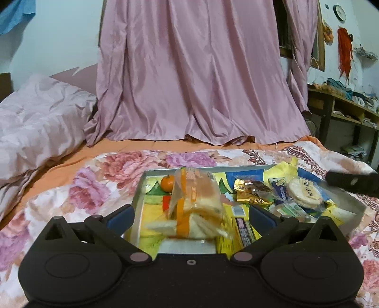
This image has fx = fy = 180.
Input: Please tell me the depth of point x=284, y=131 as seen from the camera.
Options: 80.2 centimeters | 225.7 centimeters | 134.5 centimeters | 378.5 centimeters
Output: 80.2 centimeters
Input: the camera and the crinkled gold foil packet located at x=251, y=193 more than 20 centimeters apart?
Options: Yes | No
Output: Yes
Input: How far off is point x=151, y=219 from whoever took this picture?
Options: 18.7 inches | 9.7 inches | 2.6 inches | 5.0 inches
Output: 9.7 inches
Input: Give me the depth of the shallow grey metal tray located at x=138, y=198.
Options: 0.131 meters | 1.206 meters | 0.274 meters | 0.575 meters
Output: 0.274 meters
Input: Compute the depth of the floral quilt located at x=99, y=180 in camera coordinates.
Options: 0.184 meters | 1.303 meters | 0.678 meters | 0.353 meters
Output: 0.353 meters
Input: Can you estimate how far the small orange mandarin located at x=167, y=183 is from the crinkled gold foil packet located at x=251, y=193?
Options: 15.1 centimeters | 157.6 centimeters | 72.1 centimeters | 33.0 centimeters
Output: 15.1 centimeters
